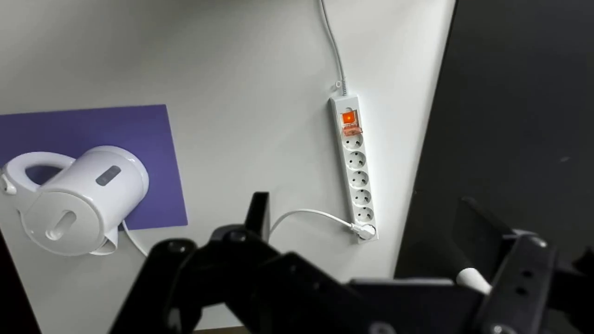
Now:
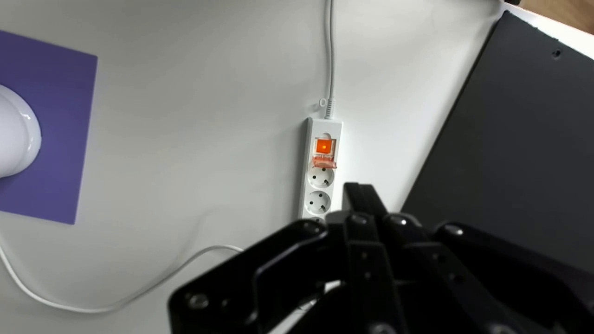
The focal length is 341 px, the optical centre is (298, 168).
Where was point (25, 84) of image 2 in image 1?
[125, 138]
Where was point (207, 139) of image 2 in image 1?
[259, 138]
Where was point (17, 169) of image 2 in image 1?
[141, 197]
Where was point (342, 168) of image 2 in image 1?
[367, 131]
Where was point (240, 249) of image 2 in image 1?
[311, 210]
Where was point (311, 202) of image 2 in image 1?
[350, 161]
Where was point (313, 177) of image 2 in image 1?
[347, 142]
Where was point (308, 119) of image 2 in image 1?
[330, 100]
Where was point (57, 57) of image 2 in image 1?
[139, 113]
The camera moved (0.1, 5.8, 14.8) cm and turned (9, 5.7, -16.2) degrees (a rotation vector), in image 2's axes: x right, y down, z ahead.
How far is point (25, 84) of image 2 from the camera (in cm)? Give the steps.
Same point in image 1: (125, 138)
Lens distortion: small
Without the rotation = (125, 138) rotated by (-9, -5.7, 16.2) degrees = (92, 137)
Disparity in x = 92 - 25 = 67 px
Pixels from centre = 92 - 298 = -206 px
Depth = (focal length * move right - pixels from centre * move ahead) / disparity = (341 * 0.1 - (-206) * 14.8) / 67 = (34.1 - (-3048.8)) / 67 = 3082.9 / 67 = 46.0 cm
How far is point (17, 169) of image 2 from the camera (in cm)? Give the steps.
Same point in image 1: (141, 197)
Lens distortion: small
Without the rotation = (141, 197) rotated by (-9, -5.7, 16.2) degrees = (85, 201)
Disparity in x = 85 - 17 = 68 px
Pixels from centre = 85 - 298 = -213 px
Depth = (focal length * move right - pixels from centre * move ahead) / disparity = (341 * 0.1 - (-213) * 14.8) / 68 = (34.1 - (-3152.4)) / 68 = 3186.5 / 68 = 46.9 cm
